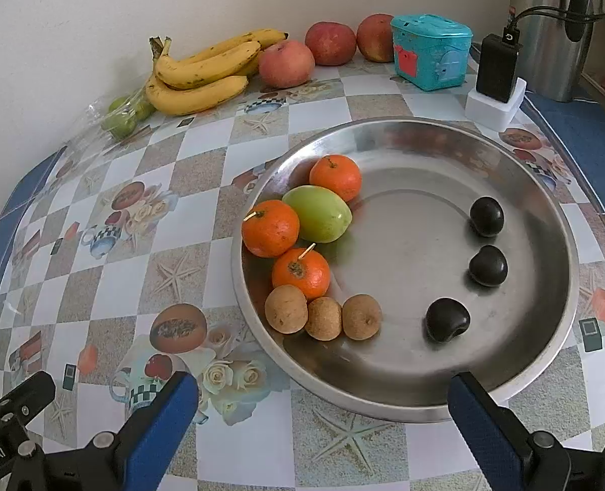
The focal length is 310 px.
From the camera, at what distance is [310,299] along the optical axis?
7.36 inches

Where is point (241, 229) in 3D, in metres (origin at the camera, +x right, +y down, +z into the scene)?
(-0.042, -0.011, 0.209)

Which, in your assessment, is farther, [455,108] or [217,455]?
[455,108]

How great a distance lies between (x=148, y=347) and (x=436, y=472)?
0.222 meters

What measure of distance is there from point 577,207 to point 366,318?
233 millimetres

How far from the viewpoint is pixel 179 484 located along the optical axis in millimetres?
148

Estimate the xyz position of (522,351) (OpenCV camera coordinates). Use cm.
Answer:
(12.9, 5.8, 13.9)

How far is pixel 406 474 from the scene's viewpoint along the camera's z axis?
0.131 meters

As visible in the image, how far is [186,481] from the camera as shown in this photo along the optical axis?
0.489ft

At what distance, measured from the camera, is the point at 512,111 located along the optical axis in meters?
0.258

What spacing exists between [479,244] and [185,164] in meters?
0.304

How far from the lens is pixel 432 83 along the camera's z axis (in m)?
0.312

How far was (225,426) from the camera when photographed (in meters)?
0.168

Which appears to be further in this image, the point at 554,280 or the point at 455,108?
the point at 455,108

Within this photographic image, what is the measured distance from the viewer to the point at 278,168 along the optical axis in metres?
0.238

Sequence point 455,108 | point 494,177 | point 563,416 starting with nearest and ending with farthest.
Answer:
point 563,416 < point 494,177 < point 455,108

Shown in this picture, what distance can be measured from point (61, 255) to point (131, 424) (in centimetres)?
36.0

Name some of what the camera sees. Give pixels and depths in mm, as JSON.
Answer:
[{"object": "teal box", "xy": [430, 58], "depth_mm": 284}, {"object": "green fruit", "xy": [319, 214], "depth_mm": 204}, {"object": "round steel tray", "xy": [543, 344], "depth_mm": 126}]
